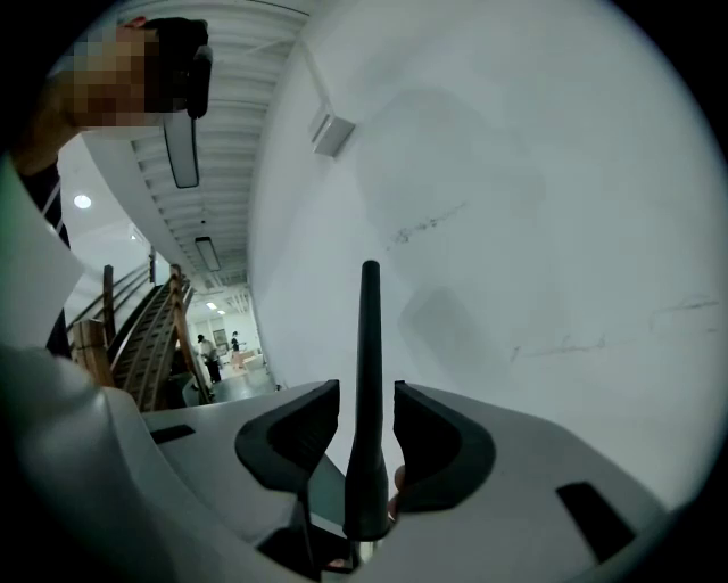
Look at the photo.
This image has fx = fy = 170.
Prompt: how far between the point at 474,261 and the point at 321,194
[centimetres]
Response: Looks like 33.9cm.

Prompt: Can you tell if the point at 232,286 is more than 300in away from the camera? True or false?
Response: False.

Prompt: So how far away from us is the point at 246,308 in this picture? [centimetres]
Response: The camera is 566.8cm from the point at 246,308.

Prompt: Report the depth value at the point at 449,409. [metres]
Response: Depth: 0.065m.

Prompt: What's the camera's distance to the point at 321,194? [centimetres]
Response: Approximately 34.3cm.

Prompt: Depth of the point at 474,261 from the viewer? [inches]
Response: I'd say 5.8in.

